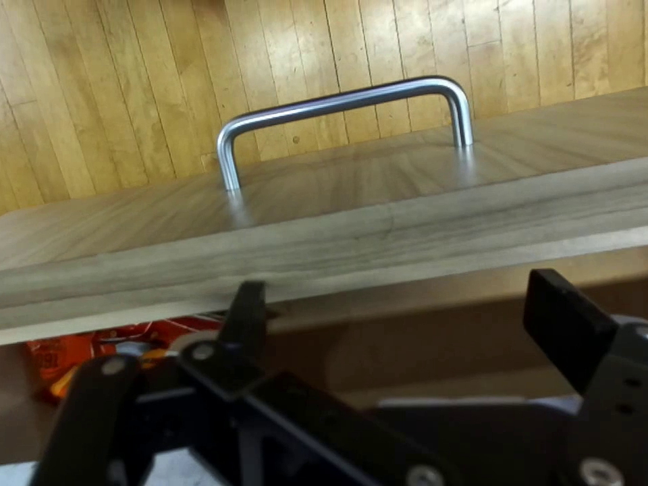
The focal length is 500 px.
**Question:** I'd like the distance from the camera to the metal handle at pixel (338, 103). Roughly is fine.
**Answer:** 22cm, roughly.

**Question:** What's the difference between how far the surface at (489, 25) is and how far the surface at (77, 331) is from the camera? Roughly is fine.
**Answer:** About 71cm further away.

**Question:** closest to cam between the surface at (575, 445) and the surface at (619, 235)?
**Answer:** The surface at (575, 445) is closer.

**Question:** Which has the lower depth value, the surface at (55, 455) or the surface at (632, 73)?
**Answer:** The nearer one is the surface at (55, 455).

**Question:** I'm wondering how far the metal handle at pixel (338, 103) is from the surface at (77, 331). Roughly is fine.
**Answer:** Straight line: 14cm.

